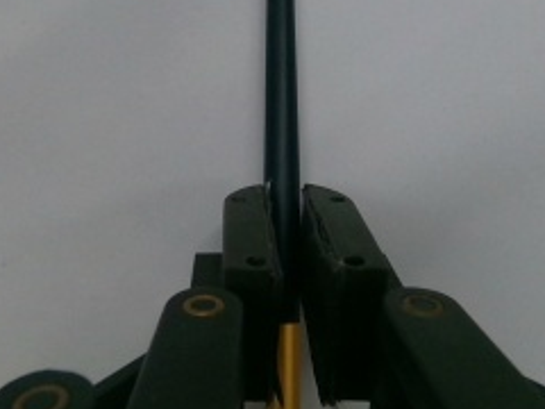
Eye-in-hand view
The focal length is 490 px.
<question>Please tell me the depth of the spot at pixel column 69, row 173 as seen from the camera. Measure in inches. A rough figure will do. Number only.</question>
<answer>4</answer>
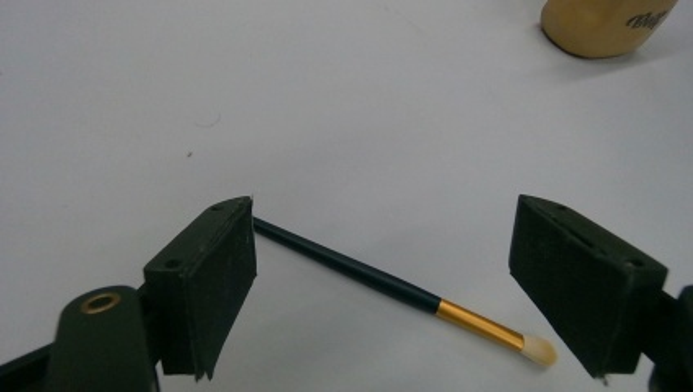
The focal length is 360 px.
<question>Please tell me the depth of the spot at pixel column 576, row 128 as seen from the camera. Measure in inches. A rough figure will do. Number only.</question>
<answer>9</answer>
